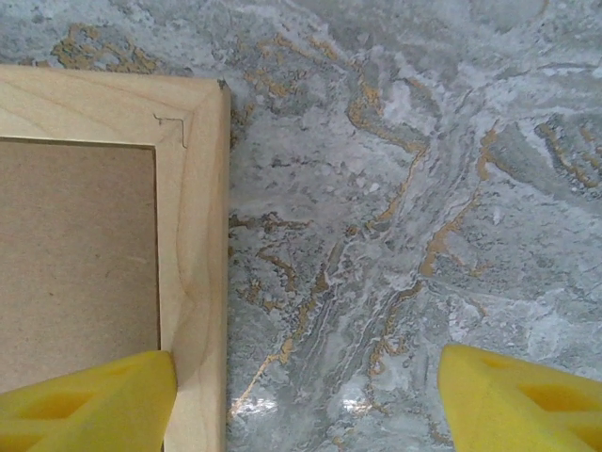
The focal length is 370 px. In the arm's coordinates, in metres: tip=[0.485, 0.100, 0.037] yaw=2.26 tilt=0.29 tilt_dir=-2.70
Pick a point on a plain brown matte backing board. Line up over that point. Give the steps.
Plain brown matte backing board: pixel (78, 217)
Spot straight below the gripper: (301, 335)
Gap right in the image: about -0.058 m
Gap up in the image: about 0.038 m
Image right, in the arm's axes = (cos(yaw), sin(yaw)) = (cos(2.26), sin(2.26)) = (-0.636, 0.772)
Image up, in the arm's axes = (-sin(yaw), cos(yaw)) = (-0.772, -0.636)
Move = gap right * image right + gap up * image up = -0.058 * (-0.636, 0.772) + 0.038 * (-0.772, -0.636) = (0.008, -0.069) m
New position = tip + move = (0.485, 0.100) + (0.008, -0.069) = (0.493, 0.031) m
Distance to move = sqrt(0.008^2 + (-0.069)^2) = 0.069 m
Lined up before the move (within 0.02 m)? 0.069 >= 0.02, so no
